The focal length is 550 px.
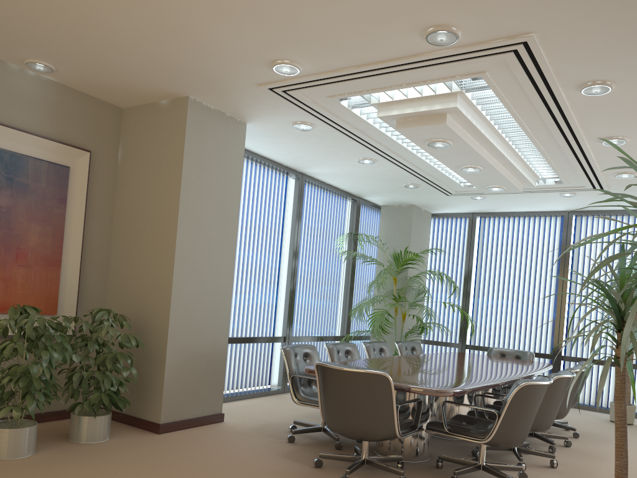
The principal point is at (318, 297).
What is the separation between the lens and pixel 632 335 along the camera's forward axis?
79.2 inches

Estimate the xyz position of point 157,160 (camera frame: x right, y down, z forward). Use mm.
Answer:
(-1506, -1278, 5116)

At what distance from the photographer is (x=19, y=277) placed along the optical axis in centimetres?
466

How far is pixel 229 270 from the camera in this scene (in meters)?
5.51

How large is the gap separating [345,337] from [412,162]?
2.98 meters

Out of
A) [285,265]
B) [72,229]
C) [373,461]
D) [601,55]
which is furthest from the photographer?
[285,265]

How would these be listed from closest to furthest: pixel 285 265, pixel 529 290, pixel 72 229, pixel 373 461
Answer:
pixel 373 461 → pixel 72 229 → pixel 285 265 → pixel 529 290

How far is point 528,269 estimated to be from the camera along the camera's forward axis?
353 inches

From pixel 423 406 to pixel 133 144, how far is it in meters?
3.67

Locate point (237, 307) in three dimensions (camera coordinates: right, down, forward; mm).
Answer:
(-1005, 128, 6788)

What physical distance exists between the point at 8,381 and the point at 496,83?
419cm

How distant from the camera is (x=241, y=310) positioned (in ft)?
22.4

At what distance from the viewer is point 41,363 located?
4.13m

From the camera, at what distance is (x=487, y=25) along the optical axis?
3313 mm

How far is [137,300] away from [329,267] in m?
3.92

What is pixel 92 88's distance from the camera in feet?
16.3

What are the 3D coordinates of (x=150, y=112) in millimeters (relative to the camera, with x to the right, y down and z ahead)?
(-1597, -1756, 5208)

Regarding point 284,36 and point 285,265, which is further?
point 285,265

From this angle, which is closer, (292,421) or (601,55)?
(601,55)

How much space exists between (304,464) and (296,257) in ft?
12.2

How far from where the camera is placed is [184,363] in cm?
509

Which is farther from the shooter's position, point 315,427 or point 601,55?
point 315,427

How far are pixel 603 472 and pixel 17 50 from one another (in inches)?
237
